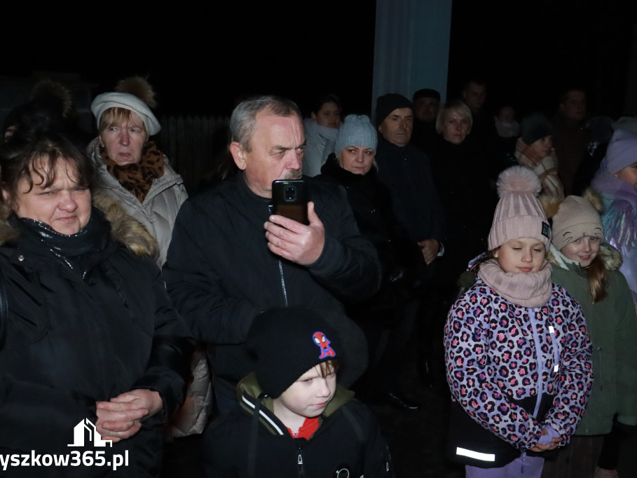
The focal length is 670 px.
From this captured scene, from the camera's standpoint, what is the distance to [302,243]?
86.6 inches

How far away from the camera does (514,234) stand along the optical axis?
9.40ft

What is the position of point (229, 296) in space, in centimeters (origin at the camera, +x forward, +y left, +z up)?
(250, 33, -22)

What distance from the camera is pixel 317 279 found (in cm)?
244

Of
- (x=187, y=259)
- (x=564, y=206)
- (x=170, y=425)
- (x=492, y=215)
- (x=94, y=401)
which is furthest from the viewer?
(x=492, y=215)

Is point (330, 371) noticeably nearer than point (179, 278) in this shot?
Yes

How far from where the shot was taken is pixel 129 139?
3590mm

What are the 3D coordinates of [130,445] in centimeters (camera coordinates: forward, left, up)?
(226, 63, -70)

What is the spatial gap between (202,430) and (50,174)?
237 centimetres

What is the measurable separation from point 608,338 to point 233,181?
6.18ft

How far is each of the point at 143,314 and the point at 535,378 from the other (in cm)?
156

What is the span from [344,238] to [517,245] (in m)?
0.79

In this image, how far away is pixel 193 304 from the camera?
2.46 metres

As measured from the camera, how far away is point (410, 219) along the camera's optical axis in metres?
4.58

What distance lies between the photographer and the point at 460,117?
5.33 metres

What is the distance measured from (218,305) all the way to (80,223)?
547 millimetres

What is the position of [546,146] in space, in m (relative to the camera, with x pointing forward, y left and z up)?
(5.11, -1.76, 0.71)

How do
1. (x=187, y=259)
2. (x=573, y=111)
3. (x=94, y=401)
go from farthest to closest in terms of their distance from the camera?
(x=573, y=111) → (x=187, y=259) → (x=94, y=401)

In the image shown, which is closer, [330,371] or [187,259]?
[330,371]

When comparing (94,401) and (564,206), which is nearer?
(94,401)

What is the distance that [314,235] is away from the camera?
2231 mm

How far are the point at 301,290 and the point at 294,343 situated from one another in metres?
0.43

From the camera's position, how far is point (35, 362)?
6.80 ft
